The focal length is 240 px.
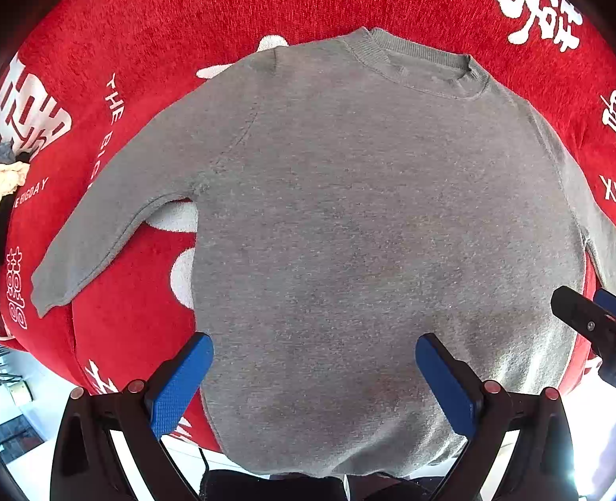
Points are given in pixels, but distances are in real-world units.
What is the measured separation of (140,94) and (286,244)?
32.8 centimetres

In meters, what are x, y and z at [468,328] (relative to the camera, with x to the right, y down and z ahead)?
(0.117, 0.055, 0.143)

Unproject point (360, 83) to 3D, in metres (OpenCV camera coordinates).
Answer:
(0.047, -0.152, 0.181)

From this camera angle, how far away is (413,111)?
17.4cm

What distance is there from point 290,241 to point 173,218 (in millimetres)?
107

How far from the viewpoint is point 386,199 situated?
16.3 cm

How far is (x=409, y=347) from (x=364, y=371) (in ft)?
0.116

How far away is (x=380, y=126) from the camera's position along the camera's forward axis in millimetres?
172

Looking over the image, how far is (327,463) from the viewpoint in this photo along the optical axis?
0.139 meters

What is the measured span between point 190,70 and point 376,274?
32.6cm

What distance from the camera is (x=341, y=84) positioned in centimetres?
18.2

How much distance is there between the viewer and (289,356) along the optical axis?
6.05 inches

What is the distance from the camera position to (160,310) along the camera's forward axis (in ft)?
0.580

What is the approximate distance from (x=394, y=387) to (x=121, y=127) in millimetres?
431

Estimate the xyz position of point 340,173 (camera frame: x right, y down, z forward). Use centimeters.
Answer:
(2.3, -5.5, 16.8)

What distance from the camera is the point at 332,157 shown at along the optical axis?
170 mm

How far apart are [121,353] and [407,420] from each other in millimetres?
270

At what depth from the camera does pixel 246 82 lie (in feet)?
0.628
